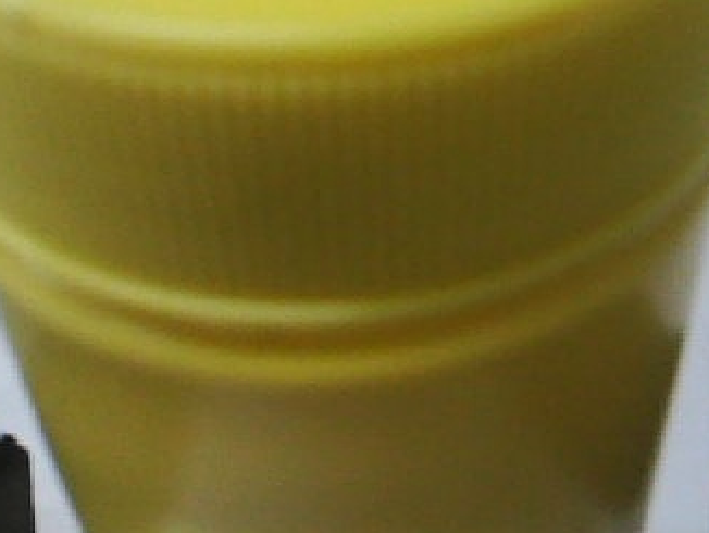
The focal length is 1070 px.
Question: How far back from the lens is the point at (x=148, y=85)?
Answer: 71 mm

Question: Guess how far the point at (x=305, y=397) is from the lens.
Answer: 79 mm

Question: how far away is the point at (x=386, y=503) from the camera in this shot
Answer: 89 mm

